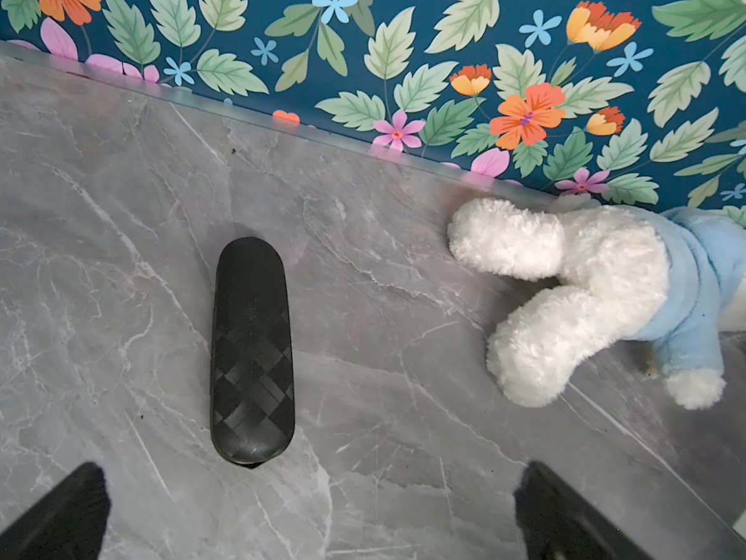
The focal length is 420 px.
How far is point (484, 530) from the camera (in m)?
0.324
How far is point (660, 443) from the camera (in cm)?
39.5
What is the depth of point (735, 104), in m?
0.412
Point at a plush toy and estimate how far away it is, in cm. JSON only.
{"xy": [672, 277], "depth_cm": 35.2}
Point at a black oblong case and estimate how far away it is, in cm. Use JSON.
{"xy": [249, 350], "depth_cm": 31.0}
